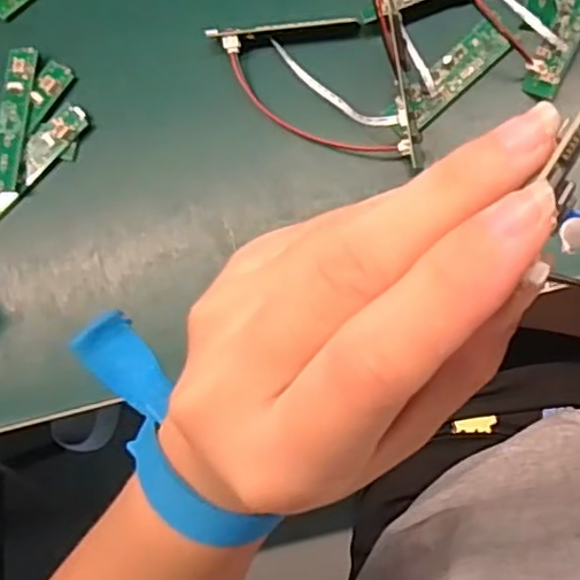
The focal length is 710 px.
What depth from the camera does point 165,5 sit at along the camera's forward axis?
0.431 m

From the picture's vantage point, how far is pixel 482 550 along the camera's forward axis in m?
0.304

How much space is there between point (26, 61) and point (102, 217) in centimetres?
10.1

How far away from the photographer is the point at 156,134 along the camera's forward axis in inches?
16.80

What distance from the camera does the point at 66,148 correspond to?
0.436 meters

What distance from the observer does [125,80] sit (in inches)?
17.08

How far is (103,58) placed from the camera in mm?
439

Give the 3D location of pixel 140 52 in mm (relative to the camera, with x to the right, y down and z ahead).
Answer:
(-81, -137, 433)

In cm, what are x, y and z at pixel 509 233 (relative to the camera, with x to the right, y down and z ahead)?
(3.7, -0.9, 11.5)

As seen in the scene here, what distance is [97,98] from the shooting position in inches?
17.17

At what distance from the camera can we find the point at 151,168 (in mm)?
426

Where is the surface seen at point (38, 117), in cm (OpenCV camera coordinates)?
(-13.9, -9.9, 44.1)

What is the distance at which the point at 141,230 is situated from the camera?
1.391ft
